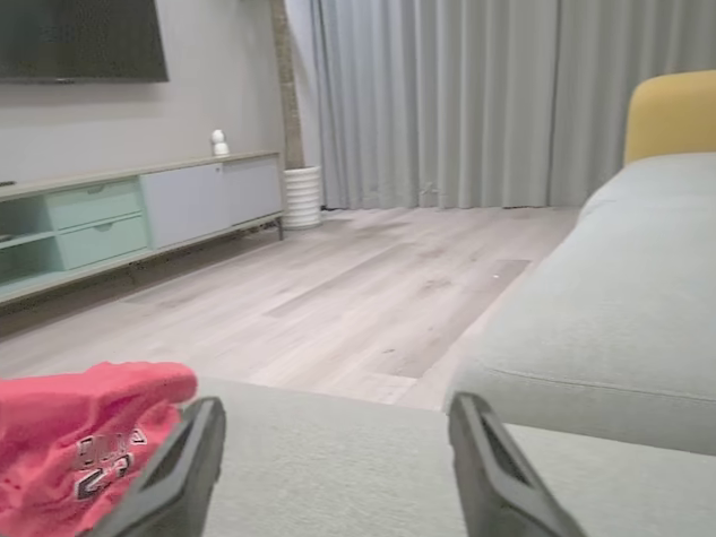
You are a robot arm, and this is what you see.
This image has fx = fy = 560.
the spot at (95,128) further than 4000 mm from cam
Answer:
no
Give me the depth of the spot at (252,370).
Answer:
148.5 cm
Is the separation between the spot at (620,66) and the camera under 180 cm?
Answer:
no
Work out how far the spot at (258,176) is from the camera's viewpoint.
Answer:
312.2 cm
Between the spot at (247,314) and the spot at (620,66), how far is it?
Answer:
268.2 cm
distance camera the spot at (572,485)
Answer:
32.5 cm
